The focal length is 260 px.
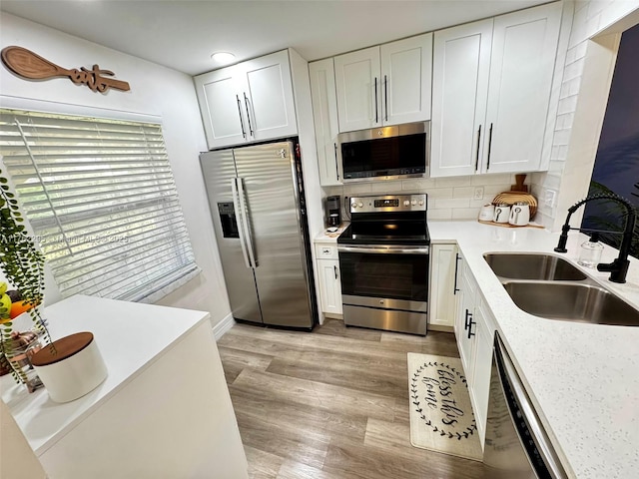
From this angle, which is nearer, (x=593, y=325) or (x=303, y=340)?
(x=593, y=325)

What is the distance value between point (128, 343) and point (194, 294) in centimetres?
144

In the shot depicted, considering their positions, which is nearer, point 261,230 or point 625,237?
point 625,237

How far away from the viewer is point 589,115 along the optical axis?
1.60 m

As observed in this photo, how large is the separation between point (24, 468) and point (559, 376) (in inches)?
47.7

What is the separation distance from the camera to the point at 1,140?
1286 mm

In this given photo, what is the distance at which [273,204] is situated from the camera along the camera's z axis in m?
2.23

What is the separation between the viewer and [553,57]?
1739mm

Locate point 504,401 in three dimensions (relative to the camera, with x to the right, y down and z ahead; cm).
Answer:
(61, 53, 84)

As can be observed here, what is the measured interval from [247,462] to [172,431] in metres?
0.75

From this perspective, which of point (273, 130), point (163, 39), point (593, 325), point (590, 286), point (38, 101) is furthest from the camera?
point (273, 130)

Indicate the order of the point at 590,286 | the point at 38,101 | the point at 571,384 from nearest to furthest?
the point at 571,384 < the point at 590,286 < the point at 38,101

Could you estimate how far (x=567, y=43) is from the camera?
5.59ft

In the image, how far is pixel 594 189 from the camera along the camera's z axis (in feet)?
6.70

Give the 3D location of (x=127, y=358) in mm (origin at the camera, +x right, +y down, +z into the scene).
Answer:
(-672, 417, 900)

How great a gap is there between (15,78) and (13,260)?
4.45 feet

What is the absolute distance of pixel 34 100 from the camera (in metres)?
1.39

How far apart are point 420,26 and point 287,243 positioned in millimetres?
1924

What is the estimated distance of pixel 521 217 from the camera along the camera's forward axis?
2059mm

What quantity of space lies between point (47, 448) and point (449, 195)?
2.80 m

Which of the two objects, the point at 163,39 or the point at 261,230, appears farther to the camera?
the point at 261,230

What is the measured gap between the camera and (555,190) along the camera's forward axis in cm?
182

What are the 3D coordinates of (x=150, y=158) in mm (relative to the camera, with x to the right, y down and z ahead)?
(-1298, -624, 1975)
